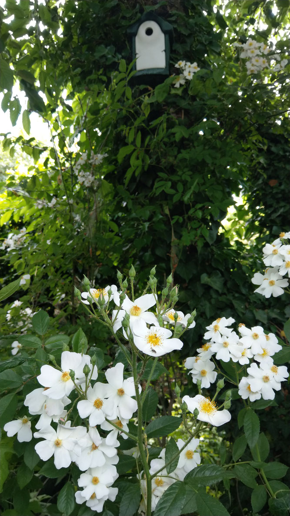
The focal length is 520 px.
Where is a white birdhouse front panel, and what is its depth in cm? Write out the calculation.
Pixel: (150, 46)
Edges: (149, 21), (150, 67)
Size in the image = sqrt((150 - 149)^2 + (67 - 21)^2) = 46 px
True size ≈ 18.3 cm
Distance from the camera = focal length * true size / size in the image = 520 * 18.3 / 46 = 206.9 cm
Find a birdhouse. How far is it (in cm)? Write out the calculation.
Pixel: (151, 48)
Edges: (151, 11), (151, 83)
Size in the image = 83 - 11 = 72 px
True size ≈ 28.4 cm
Distance from the camera = focal length * true size / size in the image = 520 * 28.4 / 72 = 205.1 cm
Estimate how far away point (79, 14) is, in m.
2.122
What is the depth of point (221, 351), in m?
1.179
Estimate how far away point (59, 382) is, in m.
0.889
